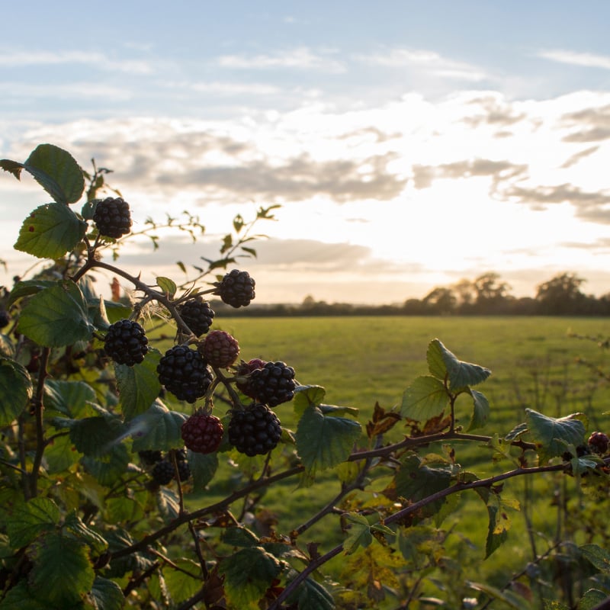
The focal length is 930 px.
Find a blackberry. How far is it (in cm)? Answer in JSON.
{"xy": [184, 373], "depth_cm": 31.8}
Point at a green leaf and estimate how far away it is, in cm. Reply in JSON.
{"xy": [56, 316], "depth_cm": 33.0}
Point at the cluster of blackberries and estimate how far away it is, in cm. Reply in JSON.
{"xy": [165, 466], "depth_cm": 47.8}
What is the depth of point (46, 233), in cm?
34.6
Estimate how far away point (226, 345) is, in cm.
32.0
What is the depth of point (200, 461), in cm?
41.2
